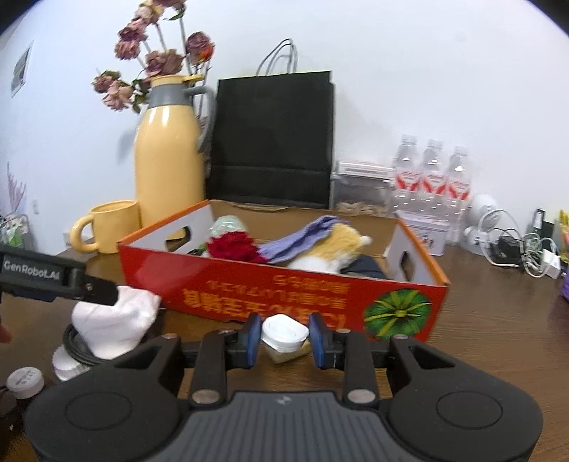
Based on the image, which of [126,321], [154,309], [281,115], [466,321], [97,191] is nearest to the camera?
[126,321]

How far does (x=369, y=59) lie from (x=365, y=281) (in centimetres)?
54.4

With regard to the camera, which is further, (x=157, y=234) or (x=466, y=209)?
(x=466, y=209)

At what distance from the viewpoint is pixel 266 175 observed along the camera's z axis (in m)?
0.511

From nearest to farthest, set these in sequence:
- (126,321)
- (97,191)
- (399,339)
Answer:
1. (399,339)
2. (126,321)
3. (97,191)

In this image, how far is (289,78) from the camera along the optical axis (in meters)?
0.429

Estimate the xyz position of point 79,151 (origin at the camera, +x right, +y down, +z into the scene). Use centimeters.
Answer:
(-83.4, -42.5, 76.8)

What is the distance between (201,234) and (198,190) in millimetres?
106

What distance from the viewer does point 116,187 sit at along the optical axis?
2.531 ft

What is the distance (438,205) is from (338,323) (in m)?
0.425

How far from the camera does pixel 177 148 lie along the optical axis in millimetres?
403

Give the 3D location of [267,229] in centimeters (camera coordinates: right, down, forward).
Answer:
(-2.9, -4.6, 44.2)

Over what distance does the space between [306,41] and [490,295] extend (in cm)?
64.2

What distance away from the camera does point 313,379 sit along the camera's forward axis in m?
0.189

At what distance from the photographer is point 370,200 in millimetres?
465

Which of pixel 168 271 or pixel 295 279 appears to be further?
pixel 168 271

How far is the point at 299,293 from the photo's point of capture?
0.705 ft

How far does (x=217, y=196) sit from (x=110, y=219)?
245 mm

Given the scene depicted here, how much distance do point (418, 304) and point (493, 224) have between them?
1.473 feet

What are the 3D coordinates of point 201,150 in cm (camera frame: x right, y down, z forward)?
(-15.0, -19.0, 43.0)

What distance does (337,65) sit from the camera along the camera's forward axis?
0.478 meters

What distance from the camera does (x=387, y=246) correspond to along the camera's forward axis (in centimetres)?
40.8

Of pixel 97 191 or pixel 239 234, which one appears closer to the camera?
pixel 239 234
